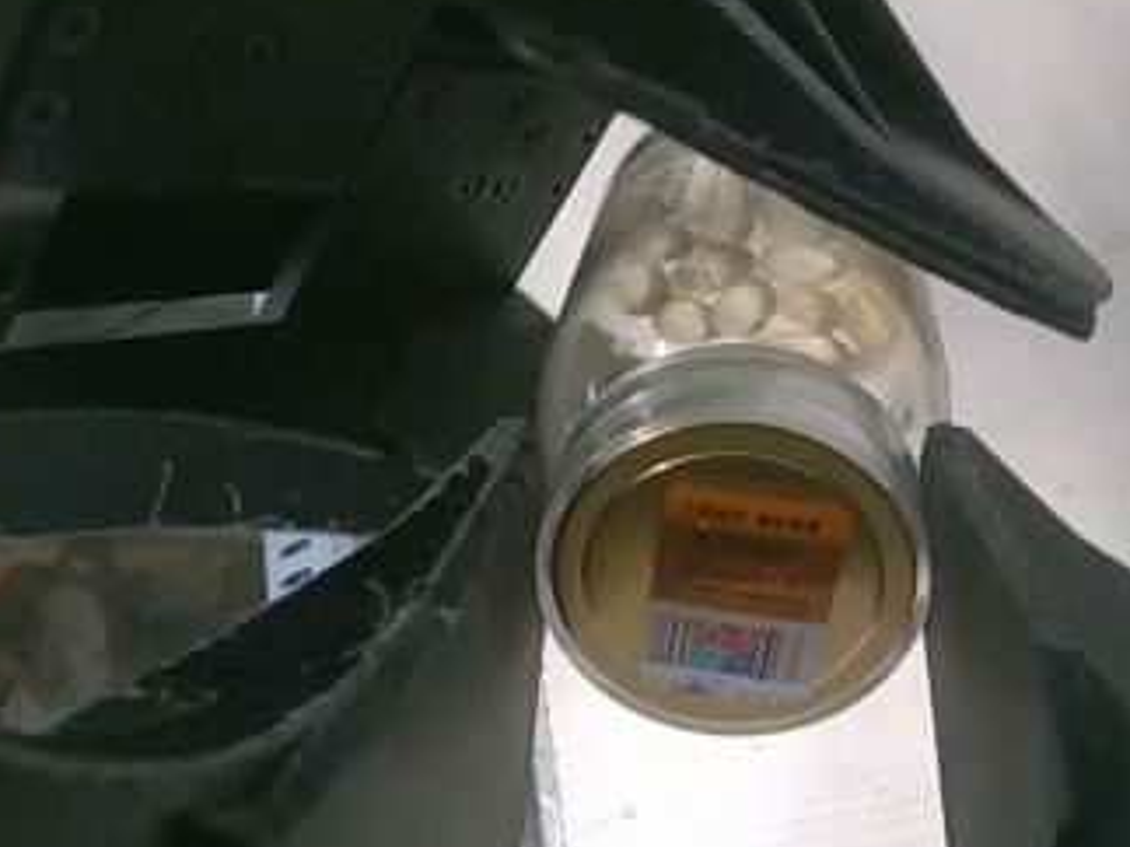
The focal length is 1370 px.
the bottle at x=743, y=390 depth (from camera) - 132 millimeters
